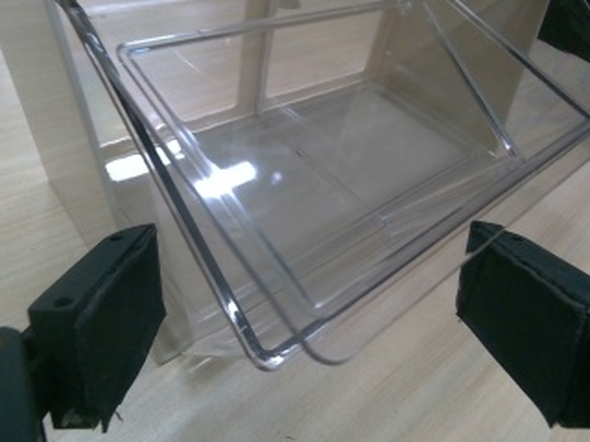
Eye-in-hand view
What's the camera's distance to the point at (434, 347)?
A) 5 cm
B) 10 cm
C) 18 cm
D) 3 cm
C)
Depth check: is the point at (371, 326) in front of the point at (358, 76) from the camera's point of view?
A) Yes
B) No
A)
Is the point at (423, 146) farther from the camera than the point at (574, 304), or is it the other way around?
A) the point at (423, 146)
B) the point at (574, 304)
A)
quick check: the point at (410, 337) or the point at (268, 389) closer to cam?
A) the point at (410, 337)
B) the point at (268, 389)
B)
What distance separates the point at (268, 389) from the point at (574, 304)?
A) 12 cm
B) 5 cm
C) 24 cm
A)
